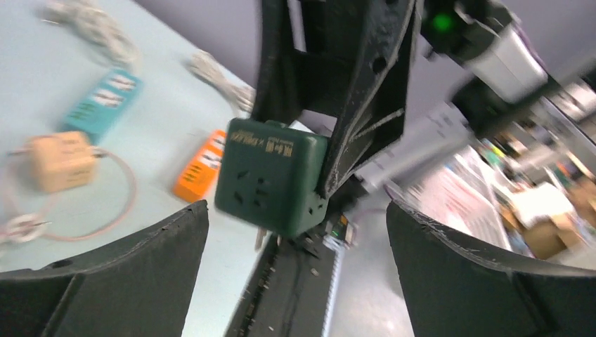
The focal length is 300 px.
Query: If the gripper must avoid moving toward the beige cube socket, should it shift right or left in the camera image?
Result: right
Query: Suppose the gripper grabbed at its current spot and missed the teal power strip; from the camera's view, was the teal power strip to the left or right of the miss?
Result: left
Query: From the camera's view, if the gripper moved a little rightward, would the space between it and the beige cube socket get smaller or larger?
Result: larger
